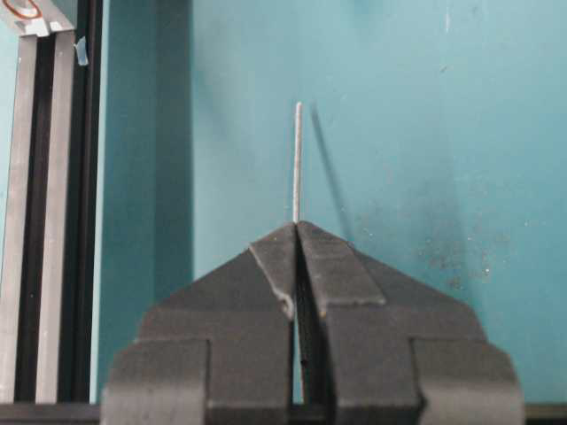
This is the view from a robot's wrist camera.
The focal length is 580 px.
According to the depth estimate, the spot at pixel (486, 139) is 0.197 m from the camera.
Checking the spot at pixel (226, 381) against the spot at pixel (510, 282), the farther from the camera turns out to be the spot at pixel (510, 282).
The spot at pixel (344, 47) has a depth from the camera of 0.212 m.
